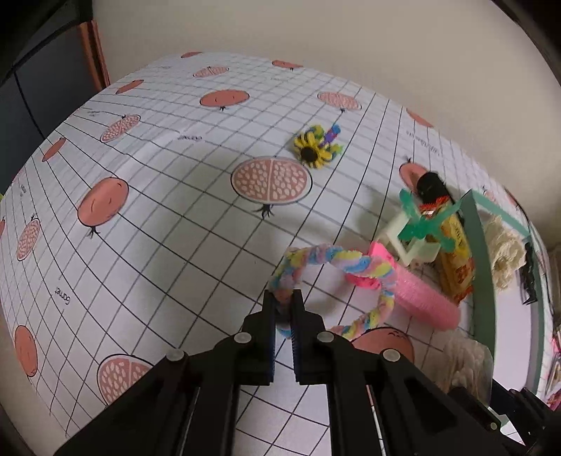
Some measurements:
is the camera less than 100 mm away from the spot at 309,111 no
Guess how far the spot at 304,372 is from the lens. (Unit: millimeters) 64 mm
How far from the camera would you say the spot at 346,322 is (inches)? 5.5 in
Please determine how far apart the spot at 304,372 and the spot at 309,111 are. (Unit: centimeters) 28.7 cm
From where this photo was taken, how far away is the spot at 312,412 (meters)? 0.109 m
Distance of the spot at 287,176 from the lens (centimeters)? 19.1 cm
